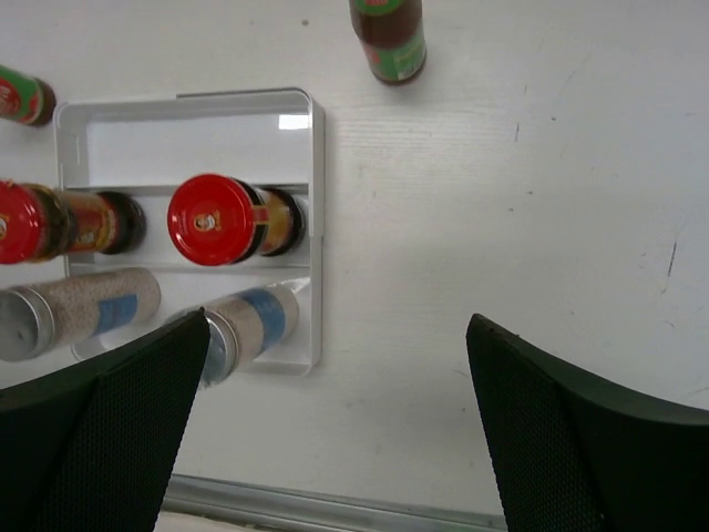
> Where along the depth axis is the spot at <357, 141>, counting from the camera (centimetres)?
Maybe 42 centimetres.
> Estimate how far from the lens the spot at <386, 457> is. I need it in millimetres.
It's roughly 443 millimetres from the lens.
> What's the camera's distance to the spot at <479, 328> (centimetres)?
It's about 13 centimetres away.
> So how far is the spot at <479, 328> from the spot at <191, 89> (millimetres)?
roughly 430 millimetres
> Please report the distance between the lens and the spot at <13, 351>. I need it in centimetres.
About 33 centimetres from the camera.
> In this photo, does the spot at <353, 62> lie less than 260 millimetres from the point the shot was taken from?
No.
